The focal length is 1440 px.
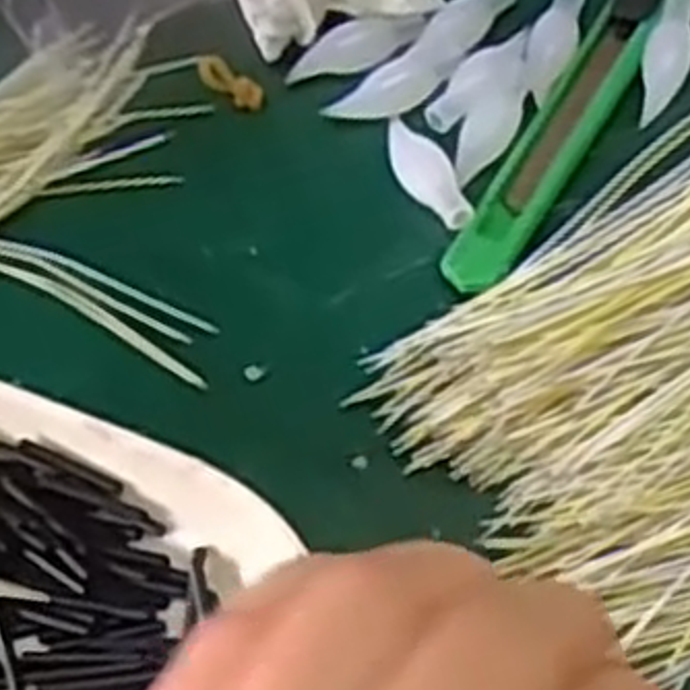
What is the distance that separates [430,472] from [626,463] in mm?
39

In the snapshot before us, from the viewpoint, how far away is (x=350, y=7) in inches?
13.20

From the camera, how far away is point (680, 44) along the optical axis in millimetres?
315

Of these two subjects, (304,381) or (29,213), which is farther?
(29,213)

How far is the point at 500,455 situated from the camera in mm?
261

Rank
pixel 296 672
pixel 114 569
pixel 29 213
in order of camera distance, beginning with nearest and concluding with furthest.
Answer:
pixel 296 672 < pixel 114 569 < pixel 29 213

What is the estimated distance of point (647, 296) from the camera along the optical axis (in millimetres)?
263

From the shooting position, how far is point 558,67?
0.318 m

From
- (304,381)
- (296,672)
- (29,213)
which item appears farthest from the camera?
(29,213)

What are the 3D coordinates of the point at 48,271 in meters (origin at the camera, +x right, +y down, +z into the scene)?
(-0.060, -0.014, 0.303)

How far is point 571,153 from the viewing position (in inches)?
12.03

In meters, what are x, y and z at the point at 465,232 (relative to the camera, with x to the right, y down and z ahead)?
(0.025, -0.023, 0.294)

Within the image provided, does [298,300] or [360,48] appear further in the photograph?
[360,48]

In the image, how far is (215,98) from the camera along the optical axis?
0.328m

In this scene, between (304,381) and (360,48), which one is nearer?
(304,381)

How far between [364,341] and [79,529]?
68 mm

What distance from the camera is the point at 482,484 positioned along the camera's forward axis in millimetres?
263

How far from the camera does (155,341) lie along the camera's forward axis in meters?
0.291

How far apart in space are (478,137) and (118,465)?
106 millimetres

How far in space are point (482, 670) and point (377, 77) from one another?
188mm

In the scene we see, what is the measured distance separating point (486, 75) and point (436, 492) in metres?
0.101

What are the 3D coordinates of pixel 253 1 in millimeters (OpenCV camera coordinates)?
(-19, -74, 324)

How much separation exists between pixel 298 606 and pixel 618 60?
190 millimetres
